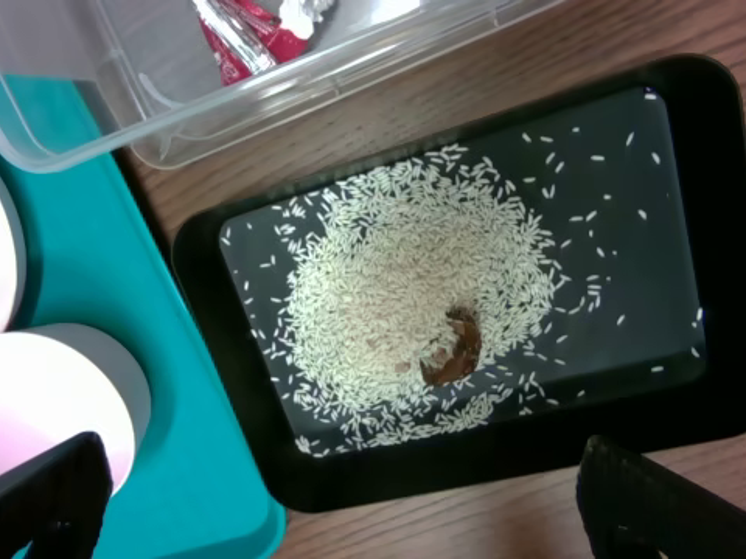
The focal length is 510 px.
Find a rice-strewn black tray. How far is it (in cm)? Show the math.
Pixel: (661, 379)
Edge pixels: (441, 133), (551, 468)
Apparent size = sqrt((551 - 441)^2 + (468 - 133)^2) = 353 px
Actual size: about 19.1 cm
Distance = focal length * actual size / apparent size = 510 * 19.1 / 353 = 27.6 cm
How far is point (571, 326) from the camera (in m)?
0.284
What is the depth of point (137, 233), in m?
0.303
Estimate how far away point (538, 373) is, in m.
0.294
